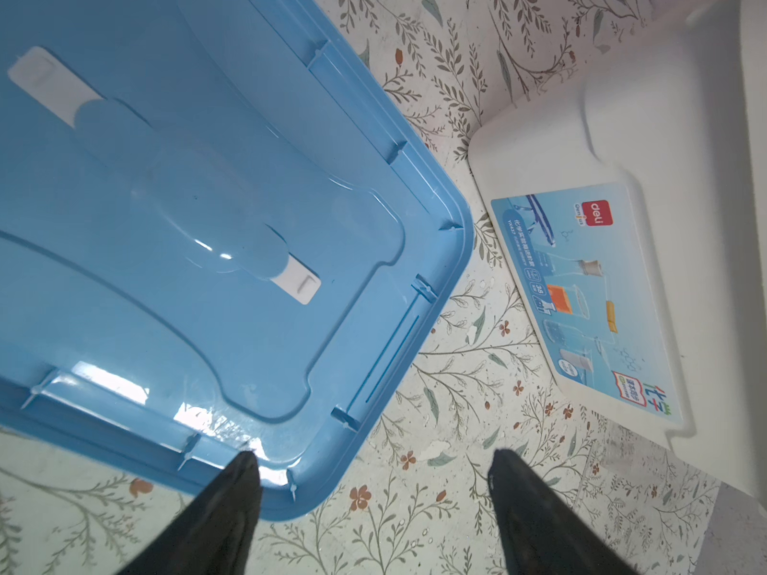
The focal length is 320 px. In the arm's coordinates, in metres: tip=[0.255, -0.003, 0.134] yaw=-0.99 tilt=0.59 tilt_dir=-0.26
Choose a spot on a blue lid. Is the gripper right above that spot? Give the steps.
Blue lid: pixel (210, 230)
Where the gripper would land: (288, 353)
Gap right in the picture ≈ -0.041 m
Gap up in the picture ≈ 0.071 m
Picture right, in the arm's axes = (cos(yaw), sin(yaw)) = (cos(-0.99), sin(-0.99)) = (0.549, -0.836)
Picture up, in the arm's axes = (-sin(yaw), cos(yaw)) = (0.836, 0.549)
Move = gap right × picture right + gap up × picture up = -0.041 × (0.549, -0.836) + 0.071 × (0.836, 0.549) = (0.037, 0.073) m
New position = tip + move = (0.255, -0.003) + (0.037, 0.073) = (0.292, 0.070) m
Distance to move = √(0.037² + 0.073²) = 0.082 m
Lined up (within 0.02 m)? 0.082 ≥ 0.02, so no
